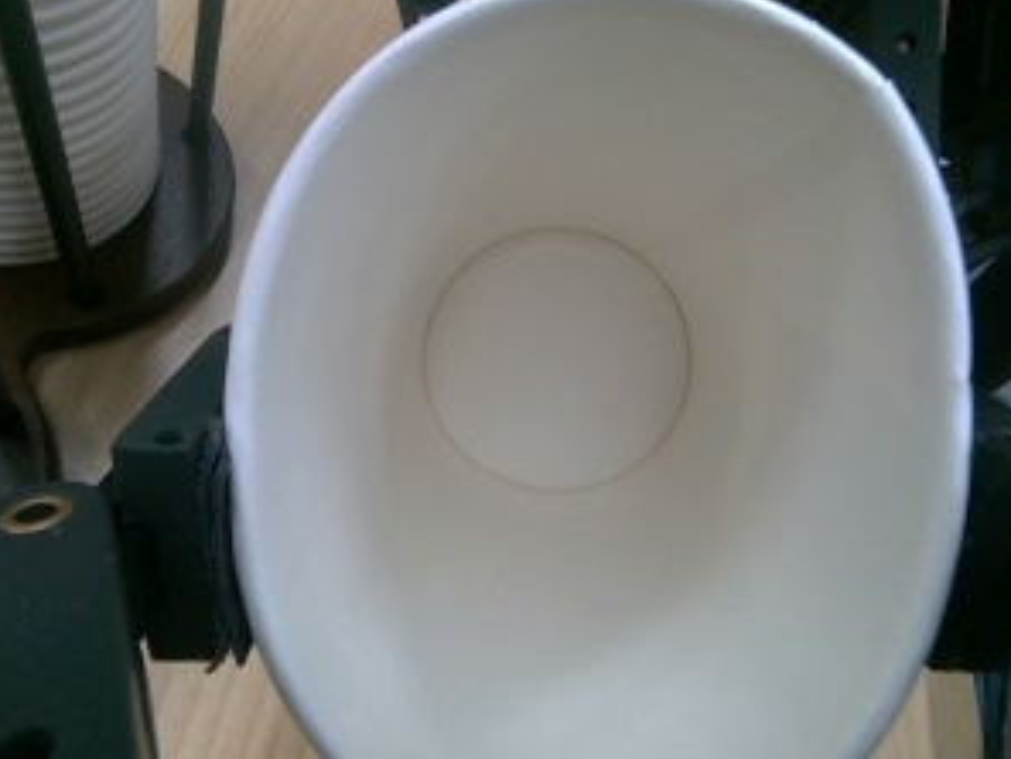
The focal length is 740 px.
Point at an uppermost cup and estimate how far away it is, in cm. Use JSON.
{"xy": [602, 401], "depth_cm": 13.6}
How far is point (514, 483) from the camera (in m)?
0.14
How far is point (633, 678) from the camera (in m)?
0.08
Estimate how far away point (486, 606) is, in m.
0.10
